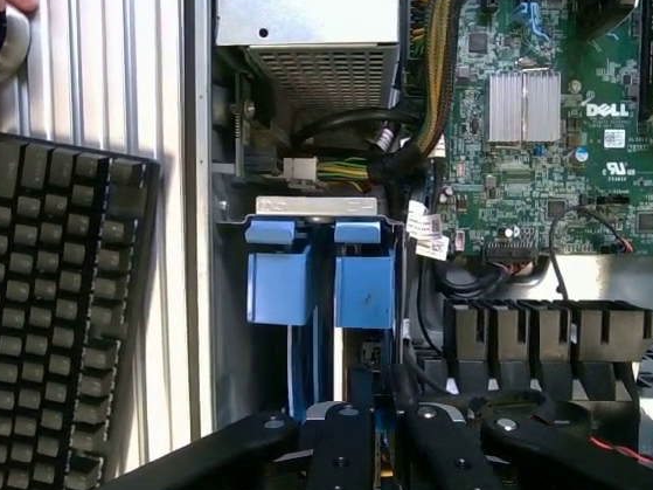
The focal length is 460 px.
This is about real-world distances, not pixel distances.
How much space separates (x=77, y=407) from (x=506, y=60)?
368 mm

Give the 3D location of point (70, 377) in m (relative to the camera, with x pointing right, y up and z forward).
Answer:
(-0.176, -0.091, 0.322)

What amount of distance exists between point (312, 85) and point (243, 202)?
0.063 meters

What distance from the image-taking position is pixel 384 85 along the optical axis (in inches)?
7.97

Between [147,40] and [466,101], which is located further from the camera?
[147,40]

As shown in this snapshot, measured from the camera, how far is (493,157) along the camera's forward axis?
293 mm

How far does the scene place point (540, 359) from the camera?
226 mm

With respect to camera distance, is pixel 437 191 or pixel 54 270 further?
pixel 54 270

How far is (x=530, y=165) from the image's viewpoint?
292mm

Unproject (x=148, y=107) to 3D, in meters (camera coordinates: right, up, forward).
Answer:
(-0.129, 0.100, 0.336)

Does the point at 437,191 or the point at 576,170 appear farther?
the point at 576,170

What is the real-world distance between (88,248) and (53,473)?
0.157 m

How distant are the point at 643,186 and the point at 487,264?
0.366 feet

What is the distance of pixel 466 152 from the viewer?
29.5 cm

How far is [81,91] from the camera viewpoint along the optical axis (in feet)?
1.113

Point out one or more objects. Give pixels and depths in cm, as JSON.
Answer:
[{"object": "black keyboard", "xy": [44, 325], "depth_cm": 31.6}, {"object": "disk", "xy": [365, 292], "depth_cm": 16.8}]

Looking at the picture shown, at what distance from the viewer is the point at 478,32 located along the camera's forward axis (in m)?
0.289

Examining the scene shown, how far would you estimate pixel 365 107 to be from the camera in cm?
23.8
